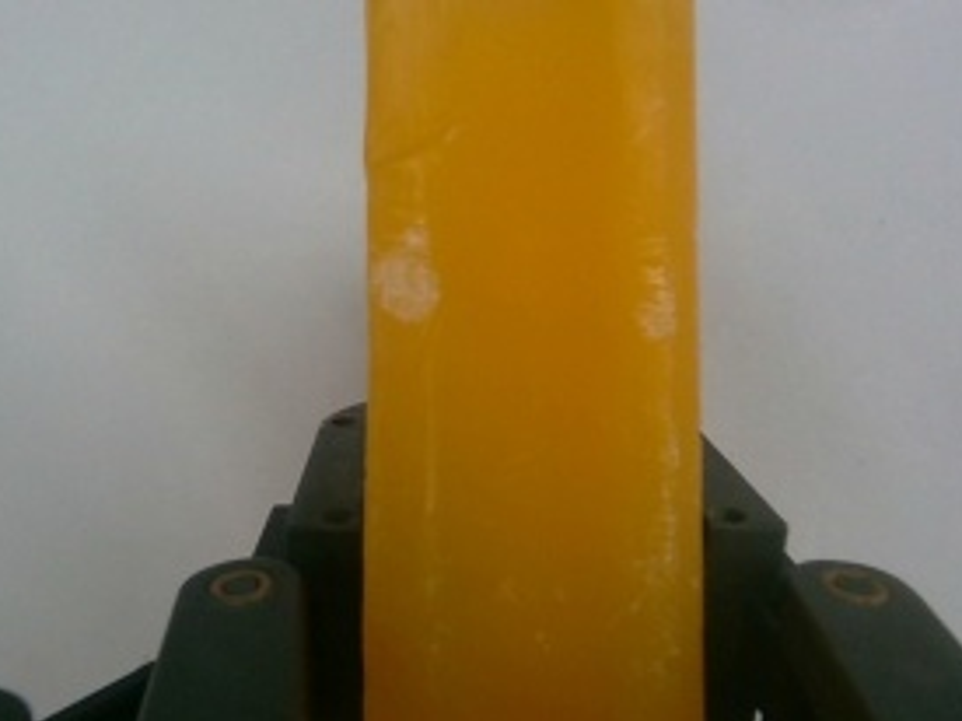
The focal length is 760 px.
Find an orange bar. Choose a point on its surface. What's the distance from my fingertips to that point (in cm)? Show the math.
Where the fingertips would meet: at (496, 463), depth ≈ 11.2 cm
Orange bar: at (533, 467), depth ≈ 7.0 cm
Forward = object depth − fingertip depth = 7.0 − 11.2 = -4.2 cm
Right of the fingertips ≈ 0.0 cm
Down from the fingertips ≈ -0.2 cm
Straight-line distance = √(forward² + right² + down²) = √((-4.2)² + 0.0² + (-0.2)²) = 4.2 cm
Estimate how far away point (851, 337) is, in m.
0.17
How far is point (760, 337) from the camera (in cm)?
17.3
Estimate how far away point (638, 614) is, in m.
0.07
